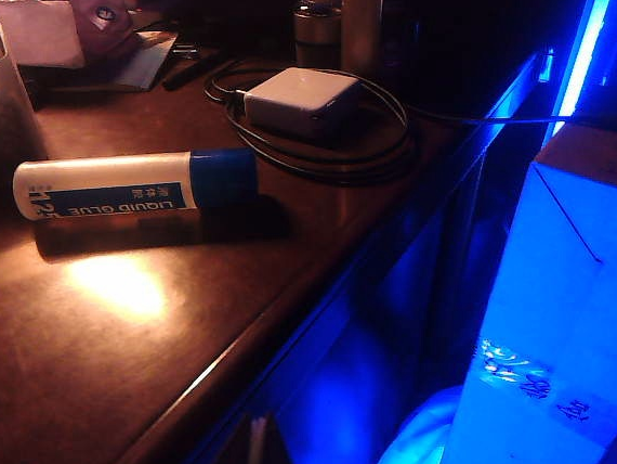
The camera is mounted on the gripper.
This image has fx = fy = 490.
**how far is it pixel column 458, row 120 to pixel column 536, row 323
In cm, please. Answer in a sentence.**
I'd say 17.8 centimetres.

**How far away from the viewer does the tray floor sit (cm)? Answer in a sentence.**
I'd need a view that shows the tray floor, and this one doesn't.

